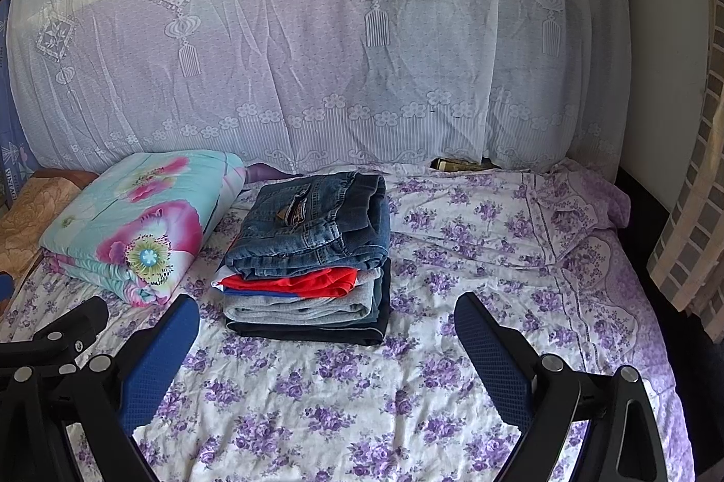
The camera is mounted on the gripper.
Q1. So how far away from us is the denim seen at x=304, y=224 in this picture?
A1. 418 millimetres

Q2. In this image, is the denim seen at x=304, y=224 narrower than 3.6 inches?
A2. no

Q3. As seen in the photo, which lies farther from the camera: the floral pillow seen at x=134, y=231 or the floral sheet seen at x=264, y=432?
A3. the floral pillow

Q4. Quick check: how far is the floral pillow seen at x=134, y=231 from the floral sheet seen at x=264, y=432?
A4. 430 millimetres

